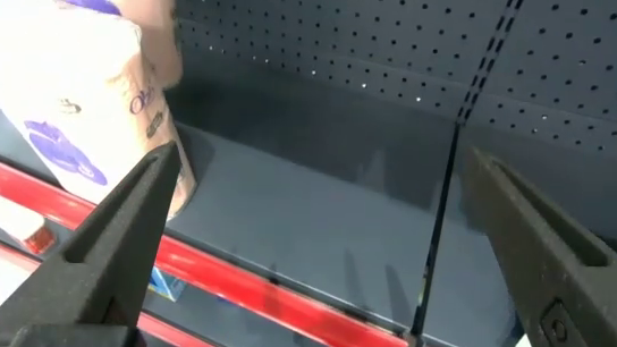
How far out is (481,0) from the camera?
39.2cm

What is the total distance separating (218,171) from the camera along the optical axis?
42.2 centimetres

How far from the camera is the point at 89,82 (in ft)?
0.795

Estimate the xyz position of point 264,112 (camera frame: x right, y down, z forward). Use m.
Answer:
(-0.058, -0.080, 0.485)

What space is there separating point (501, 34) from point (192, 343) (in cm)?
71.3

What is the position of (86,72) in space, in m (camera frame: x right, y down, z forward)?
(-0.150, -0.069, 0.241)

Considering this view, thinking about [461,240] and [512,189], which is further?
[461,240]

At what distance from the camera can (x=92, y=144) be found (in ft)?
0.948

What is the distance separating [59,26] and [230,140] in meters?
0.224

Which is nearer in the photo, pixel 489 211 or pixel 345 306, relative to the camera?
pixel 489 211

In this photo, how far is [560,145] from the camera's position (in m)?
0.473

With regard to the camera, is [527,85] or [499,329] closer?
[499,329]

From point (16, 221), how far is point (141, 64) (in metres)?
0.701

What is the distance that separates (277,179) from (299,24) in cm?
21.0

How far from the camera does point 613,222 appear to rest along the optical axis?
0.404 meters

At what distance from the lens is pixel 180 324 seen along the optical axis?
70.2 centimetres

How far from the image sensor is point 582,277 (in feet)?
0.249

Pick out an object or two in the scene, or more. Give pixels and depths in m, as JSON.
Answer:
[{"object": "shelf", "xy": [326, 225], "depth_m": 0.388}]
